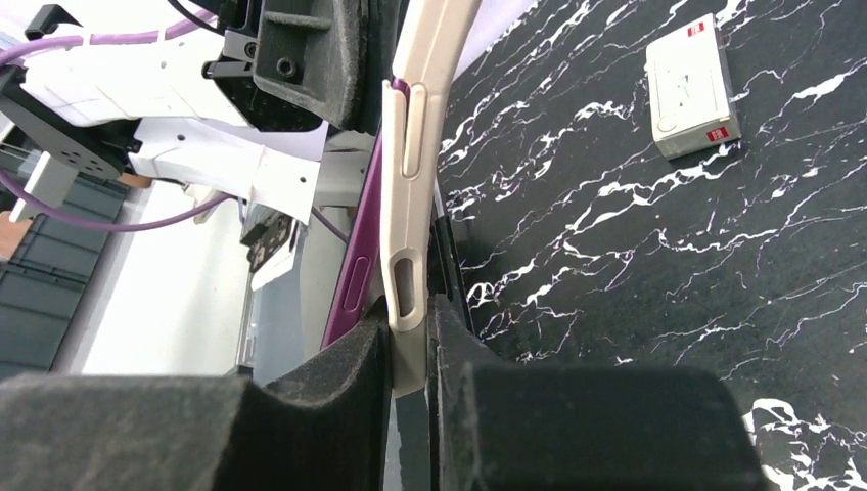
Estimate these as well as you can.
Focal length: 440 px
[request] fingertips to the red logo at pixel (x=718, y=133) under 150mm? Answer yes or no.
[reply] No.
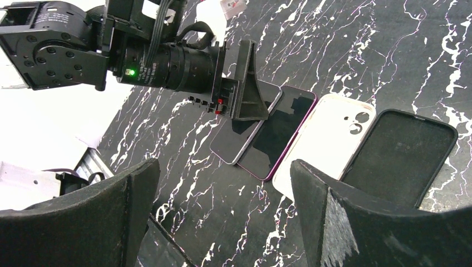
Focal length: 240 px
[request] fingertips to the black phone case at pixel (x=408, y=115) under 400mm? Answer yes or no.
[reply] Yes.
